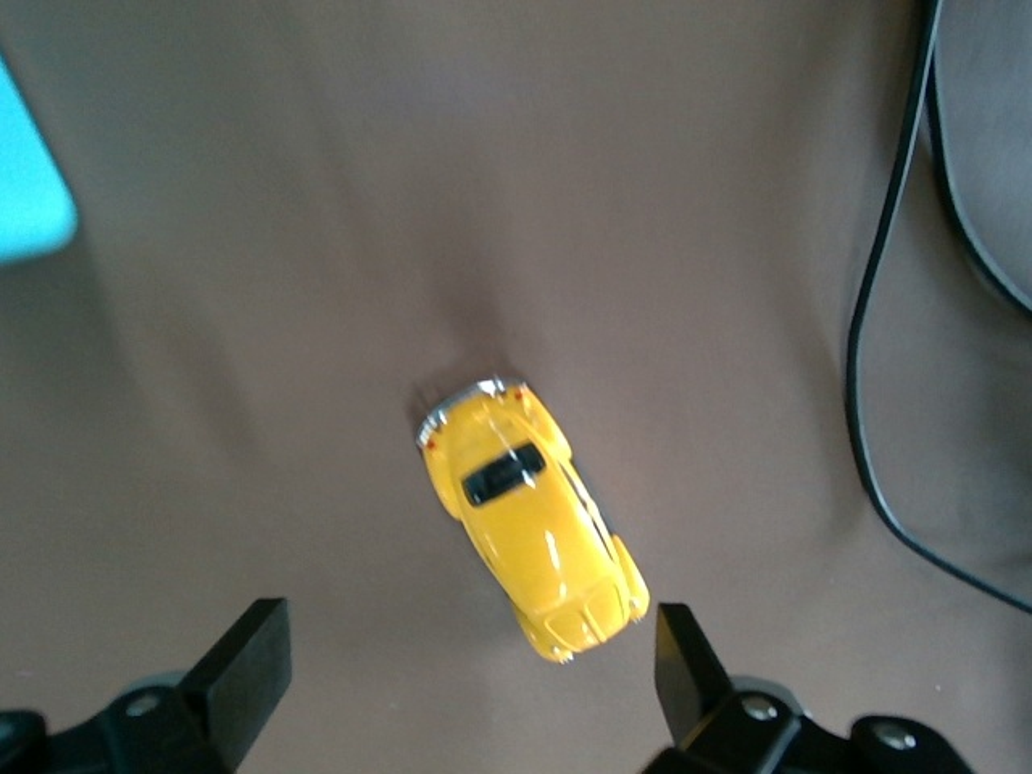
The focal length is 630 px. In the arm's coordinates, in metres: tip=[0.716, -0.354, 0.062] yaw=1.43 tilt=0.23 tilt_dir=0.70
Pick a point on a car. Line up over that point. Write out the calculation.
Car: pixel (532, 516)
Spot straight below the gripper: (464, 542)
Error right in the picture ≈ 0.021 m
Error up in the picture ≈ 0.012 m
Picture right, in the arm's axes = (cos(yaw), sin(yaw)) = (cos(1.43), sin(1.43)) = (0.140, 0.990)
Picture up, in the arm's axes = (-sin(yaw), cos(yaw)) = (-0.990, 0.140)
Move = error right × picture right + error up × picture up = 0.021 × (0.140, 0.990) + 0.012 × (-0.990, 0.140) = (-0.009, 0.022) m
New position = tip + move = (0.716, -0.354) + (-0.009, 0.022) = (0.707, -0.332) m
Distance to move = √((-0.009)² + 0.022²) = 0.024 m
Already lined up (within 0.02 m)? 0.024 ≥ 0.02, so no
